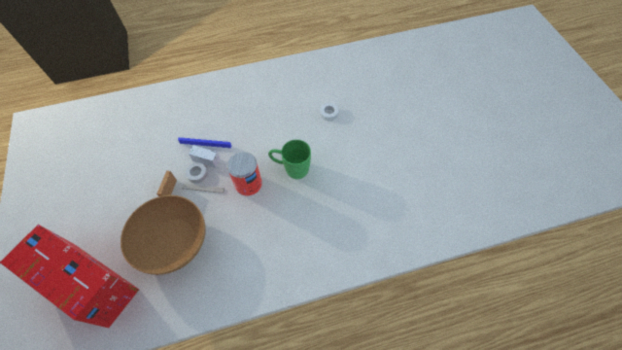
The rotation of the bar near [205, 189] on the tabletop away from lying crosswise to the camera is 7°.
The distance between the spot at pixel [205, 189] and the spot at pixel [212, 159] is 8.1 cm.
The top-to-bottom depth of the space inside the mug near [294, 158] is 8.2 cm.
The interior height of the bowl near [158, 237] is 6.0 cm.
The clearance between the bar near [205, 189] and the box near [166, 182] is 2.1 cm.
